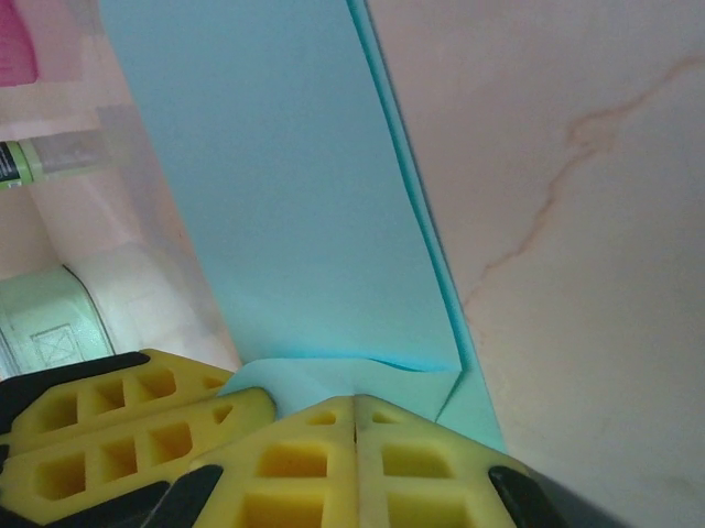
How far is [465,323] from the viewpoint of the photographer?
2.48 inches

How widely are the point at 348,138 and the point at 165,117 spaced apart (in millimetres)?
77

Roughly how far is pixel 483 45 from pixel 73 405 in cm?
13.4

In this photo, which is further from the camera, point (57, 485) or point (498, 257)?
point (57, 485)

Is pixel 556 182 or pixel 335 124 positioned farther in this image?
pixel 335 124

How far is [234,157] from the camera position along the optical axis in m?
0.10

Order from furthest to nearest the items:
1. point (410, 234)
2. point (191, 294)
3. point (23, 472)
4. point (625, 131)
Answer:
point (191, 294), point (23, 472), point (410, 234), point (625, 131)

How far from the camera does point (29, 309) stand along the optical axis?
42.1cm

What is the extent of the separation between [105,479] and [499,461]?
92 millimetres

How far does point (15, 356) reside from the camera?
1.316ft

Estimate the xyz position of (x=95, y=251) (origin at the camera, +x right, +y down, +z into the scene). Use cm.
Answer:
(-19.9, -1.0, 33.6)

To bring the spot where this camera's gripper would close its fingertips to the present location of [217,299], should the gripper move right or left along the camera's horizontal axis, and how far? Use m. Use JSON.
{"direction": "left", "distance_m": 0.045}

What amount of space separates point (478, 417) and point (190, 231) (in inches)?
4.13

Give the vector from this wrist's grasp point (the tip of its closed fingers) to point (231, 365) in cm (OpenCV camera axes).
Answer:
(-4.5, 0.4, 6.6)

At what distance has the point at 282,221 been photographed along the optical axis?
0.09 metres

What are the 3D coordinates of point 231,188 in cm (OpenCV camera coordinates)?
(-2.9, -1.8, 10.6)

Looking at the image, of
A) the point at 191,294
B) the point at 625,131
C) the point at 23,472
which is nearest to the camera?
the point at 625,131

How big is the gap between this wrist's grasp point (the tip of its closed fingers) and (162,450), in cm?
5.7

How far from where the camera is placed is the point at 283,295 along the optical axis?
10.5 cm

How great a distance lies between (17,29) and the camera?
0.23m

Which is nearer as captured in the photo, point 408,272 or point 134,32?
point 408,272

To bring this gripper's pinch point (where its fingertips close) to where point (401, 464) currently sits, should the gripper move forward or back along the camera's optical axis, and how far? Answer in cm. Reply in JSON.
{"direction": "back", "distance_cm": 2.1}

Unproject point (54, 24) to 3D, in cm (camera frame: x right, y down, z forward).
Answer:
(-12.9, -10.5, 18.7)

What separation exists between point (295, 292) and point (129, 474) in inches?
2.62

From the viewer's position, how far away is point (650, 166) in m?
0.04

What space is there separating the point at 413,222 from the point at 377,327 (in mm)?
25

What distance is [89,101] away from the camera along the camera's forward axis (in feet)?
0.61
